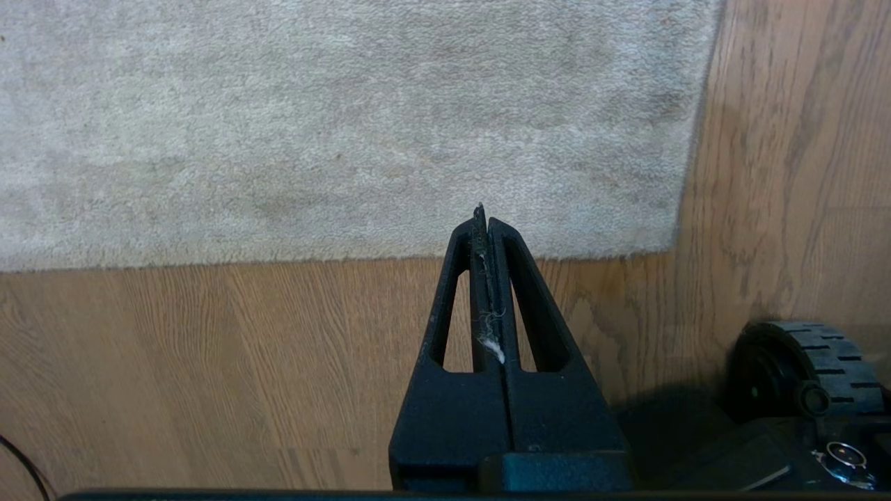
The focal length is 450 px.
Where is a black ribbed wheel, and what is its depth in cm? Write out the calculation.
Pixel: (790, 353)
Edge pixels: (728, 373), (868, 365)
Span in the image = √((868 − 728)² + (373 − 365)²) = 140 px
True span ≈ 14.0 cm
Depth = focal length × true span / span in the image = 450 × 14.0 / 140 = 45.0 cm
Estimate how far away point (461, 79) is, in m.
0.411
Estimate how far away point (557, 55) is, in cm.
39.9
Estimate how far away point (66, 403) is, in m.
0.619
